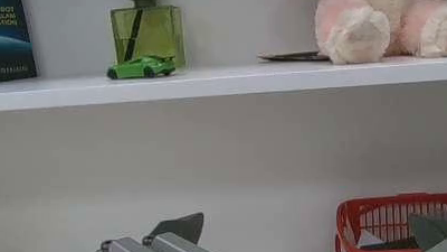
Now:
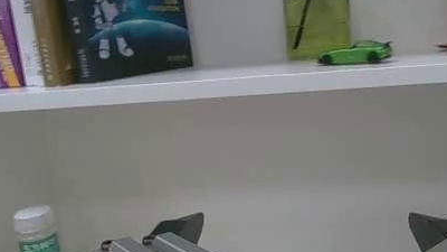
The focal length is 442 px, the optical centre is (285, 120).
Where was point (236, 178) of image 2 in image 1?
[88, 184]
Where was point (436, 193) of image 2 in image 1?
[279, 198]
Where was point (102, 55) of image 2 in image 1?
out of view
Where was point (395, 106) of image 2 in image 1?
[233, 115]
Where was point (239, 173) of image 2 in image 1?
[91, 179]
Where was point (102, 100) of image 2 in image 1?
out of view
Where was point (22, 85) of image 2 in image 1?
out of view
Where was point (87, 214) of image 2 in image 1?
out of view
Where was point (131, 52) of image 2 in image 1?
out of view
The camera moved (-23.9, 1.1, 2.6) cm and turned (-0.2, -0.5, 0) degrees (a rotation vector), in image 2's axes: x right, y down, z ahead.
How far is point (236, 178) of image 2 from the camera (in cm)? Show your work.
Same point in image 1: (88, 184)
Lens distortion: small
Without the rotation = (88, 184) rotated by (0.2, 0.5, 0) degrees = (93, 182)
Disparity in x = 93 - 236 = -143 px
Pixels from centre = 93 - 285 = -192 px
Depth = (focal length * move right - pixels from centre * move ahead) / disparity = (442 * (-23.9) - (-192) * 2.6) / (-143) = (-10563.8 - (-499.2)) / (-143) = -10064.6 / (-143) = 70.4 cm
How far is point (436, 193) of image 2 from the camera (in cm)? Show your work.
Same point in image 1: (279, 198)
Lens distortion: small
Without the rotation = (279, 198) rotated by (0.2, 0.5, 0) degrees = (283, 196)
Disparity in x = 283 - 436 = -153 px
Pixels from centre = 283 - 285 = -2 px
Depth = (focal length * move right - pixels from centre * move ahead) / disparity = (442 * (-23.9) - (-2) * 2.6) / (-153) = (-10563.8 - (-5.2)) / (-153) = -10558.6 / (-153) = 69.0 cm
